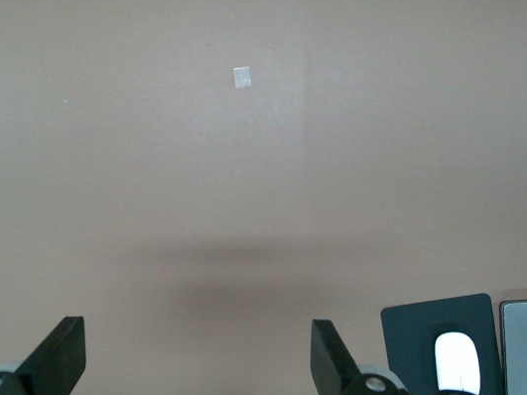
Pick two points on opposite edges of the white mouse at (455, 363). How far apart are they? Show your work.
Real size ≈ 6.0 cm
Opposite edges: (436, 363), (478, 363)
Size in pixels = 478 − 436 = 42 px
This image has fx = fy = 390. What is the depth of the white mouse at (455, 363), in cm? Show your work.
Distance from the camera = focal length × real size / size in pixels = 390 × 6.0 / 42 = 55.7 cm
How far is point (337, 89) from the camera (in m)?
0.564
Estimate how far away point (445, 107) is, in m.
0.553
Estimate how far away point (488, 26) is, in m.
0.538
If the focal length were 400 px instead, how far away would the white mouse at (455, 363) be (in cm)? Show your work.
Distance from the camera = focal length × real size / size in pixels = 400 × 6.0 / 42 = 57.1 cm
